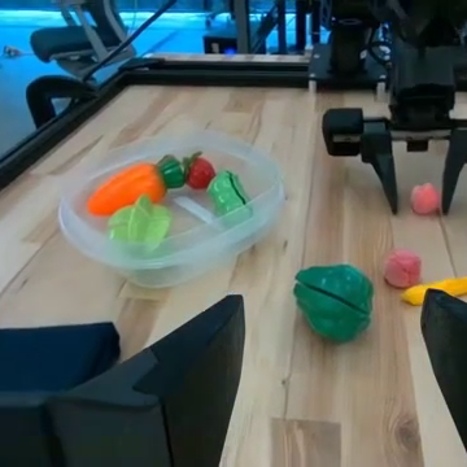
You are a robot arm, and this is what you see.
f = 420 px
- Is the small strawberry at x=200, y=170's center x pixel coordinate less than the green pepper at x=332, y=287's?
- Yes.
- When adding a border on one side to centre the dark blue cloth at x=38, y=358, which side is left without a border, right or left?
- Right.
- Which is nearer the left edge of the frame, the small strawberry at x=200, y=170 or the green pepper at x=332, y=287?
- The small strawberry.
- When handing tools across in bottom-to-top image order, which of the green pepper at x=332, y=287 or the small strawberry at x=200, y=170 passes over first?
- The green pepper.
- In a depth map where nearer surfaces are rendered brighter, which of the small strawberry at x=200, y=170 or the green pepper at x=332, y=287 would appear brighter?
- The green pepper.
